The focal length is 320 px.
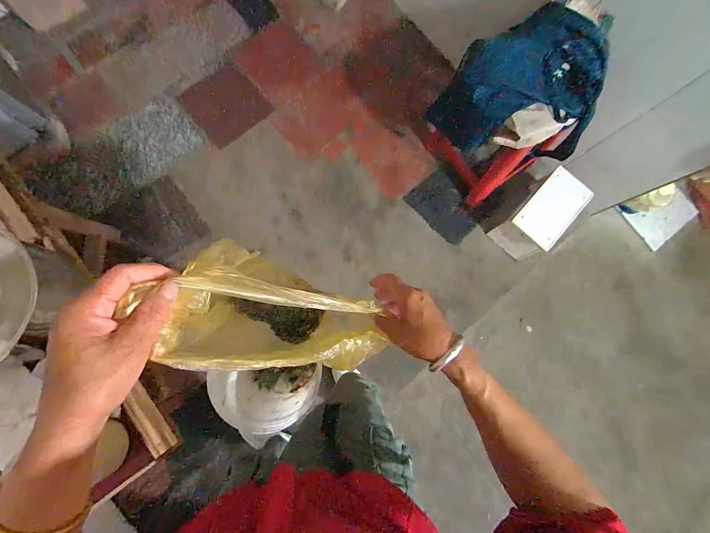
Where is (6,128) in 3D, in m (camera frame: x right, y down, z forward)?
(-1.204, -0.478, 1.093)

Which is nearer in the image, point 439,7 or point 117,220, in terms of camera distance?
point 117,220

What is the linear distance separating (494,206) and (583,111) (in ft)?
1.51

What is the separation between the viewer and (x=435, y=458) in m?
1.23

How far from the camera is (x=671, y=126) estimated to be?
102.0 centimetres

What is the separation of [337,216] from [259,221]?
32.7 centimetres

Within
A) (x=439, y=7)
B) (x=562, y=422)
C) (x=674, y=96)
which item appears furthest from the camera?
(x=439, y=7)

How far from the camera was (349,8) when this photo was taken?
4.884ft

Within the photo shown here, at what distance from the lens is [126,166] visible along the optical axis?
4.228 ft

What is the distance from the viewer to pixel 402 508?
1.166ft

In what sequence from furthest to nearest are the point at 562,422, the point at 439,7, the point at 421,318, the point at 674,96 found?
the point at 439,7 > the point at 562,422 > the point at 674,96 > the point at 421,318

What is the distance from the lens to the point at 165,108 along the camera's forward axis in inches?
52.05

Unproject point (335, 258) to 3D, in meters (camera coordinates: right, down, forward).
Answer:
(-0.082, -0.033, 1.361)

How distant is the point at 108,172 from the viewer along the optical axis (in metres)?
1.27

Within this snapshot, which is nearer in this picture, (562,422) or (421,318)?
(421,318)

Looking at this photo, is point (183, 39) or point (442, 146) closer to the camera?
point (442, 146)

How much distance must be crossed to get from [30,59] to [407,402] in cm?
213.4

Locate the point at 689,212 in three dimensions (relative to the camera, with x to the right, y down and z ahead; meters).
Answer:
(1.499, -0.244, 1.419)

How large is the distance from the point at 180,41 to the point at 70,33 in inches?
17.07

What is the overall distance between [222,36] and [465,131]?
46.77 inches

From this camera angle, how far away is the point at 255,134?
1.32 metres

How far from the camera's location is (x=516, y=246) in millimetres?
1281

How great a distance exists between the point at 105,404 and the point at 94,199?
54.94 inches
